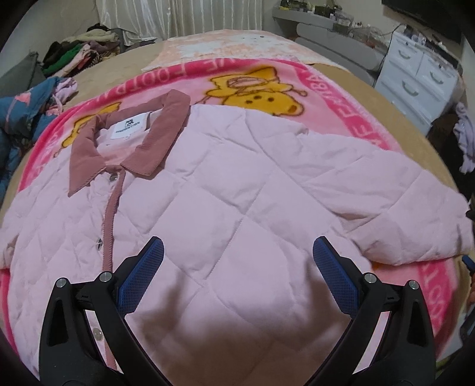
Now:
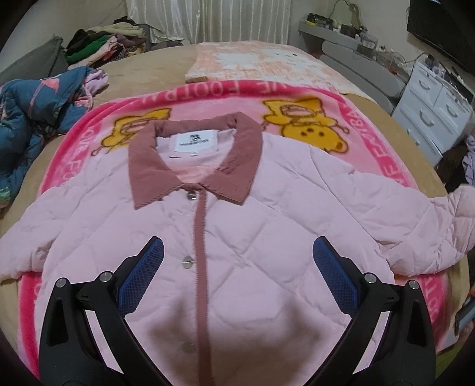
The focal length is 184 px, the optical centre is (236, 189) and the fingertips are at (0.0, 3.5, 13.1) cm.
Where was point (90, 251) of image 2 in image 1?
[38, 239]
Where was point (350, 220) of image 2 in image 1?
[290, 186]
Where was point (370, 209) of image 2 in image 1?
[324, 171]
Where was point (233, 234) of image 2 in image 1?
[138, 211]
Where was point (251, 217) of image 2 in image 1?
[160, 191]
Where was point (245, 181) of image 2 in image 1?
[158, 154]
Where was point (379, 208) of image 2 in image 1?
[340, 171]
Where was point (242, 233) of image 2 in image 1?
[146, 209]
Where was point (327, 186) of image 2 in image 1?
[261, 147]
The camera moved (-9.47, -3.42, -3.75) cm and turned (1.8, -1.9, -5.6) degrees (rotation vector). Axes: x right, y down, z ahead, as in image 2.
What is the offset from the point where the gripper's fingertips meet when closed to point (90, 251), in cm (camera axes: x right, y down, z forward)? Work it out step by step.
Same point in image 1: (38, 239)
Lens distortion: too large to triangulate
Depth: about 18.4 cm
Right of the camera: about -20.4 cm
Down from the camera: about 8.6 cm
From the fingertips = (right, down, depth) - fingertips = (-20.4, 8.6, 18.4) - (0.0, 3.5, 13.1) = (-20.4, 5.1, 5.3) cm
If I closed now, would that point be between the fingertips? no
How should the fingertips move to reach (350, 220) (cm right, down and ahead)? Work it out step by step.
Same point in image 1: (290, 186)
Lens distortion: too large to triangulate
Depth: about 20.4 cm
Right of the camera: about 14.8 cm
Down from the camera: about 4.1 cm
From the fingertips = (right, down, depth) - fingertips = (14.8, 4.1, 20.4) - (0.0, 3.5, 13.1) = (14.8, 0.6, 7.3) cm
If I closed now, would that point be between the fingertips? no
